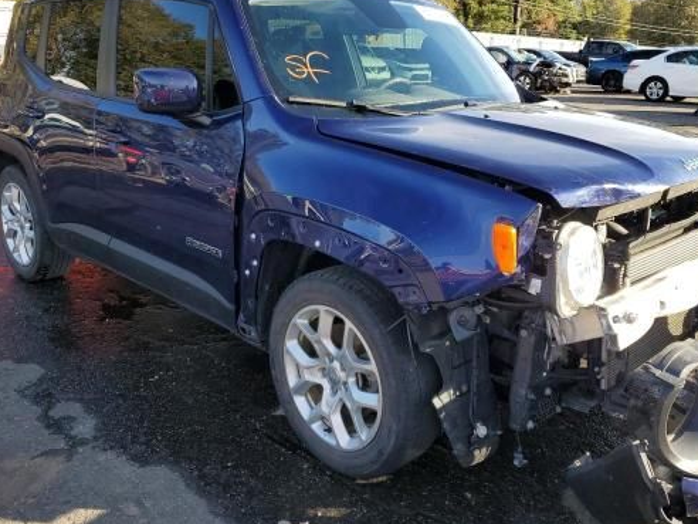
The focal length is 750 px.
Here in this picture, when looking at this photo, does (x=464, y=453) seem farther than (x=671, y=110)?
No

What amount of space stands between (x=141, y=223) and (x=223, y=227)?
78 centimetres

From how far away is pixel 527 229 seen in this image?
7.74 feet

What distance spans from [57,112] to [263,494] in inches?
109

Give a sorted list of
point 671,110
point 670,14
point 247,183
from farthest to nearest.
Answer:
1. point 670,14
2. point 671,110
3. point 247,183

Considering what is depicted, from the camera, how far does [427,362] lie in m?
2.72

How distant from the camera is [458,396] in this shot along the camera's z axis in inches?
104

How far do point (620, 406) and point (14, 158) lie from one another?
4.45 m

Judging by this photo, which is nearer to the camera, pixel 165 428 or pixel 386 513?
pixel 386 513

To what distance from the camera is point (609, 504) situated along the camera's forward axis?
217cm

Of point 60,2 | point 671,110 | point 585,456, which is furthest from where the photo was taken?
point 671,110

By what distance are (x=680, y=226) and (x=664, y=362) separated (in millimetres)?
1001

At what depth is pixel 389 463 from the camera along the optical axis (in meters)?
2.82

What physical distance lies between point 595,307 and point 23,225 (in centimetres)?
432

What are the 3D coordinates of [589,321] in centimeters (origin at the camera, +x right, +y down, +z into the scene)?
(77, 19, 239)

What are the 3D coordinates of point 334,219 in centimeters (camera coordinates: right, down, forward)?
(-5, -16, 277)

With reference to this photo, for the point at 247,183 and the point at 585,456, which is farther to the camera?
the point at 247,183

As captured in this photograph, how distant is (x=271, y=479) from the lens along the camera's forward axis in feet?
10.1

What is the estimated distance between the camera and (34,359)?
13.9 ft

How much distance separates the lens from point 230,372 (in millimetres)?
4047

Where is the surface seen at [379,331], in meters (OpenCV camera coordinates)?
(0.11, 0.25, 2.69)

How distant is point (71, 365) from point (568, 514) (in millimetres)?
2710

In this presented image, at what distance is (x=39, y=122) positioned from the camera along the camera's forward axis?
15.7 ft
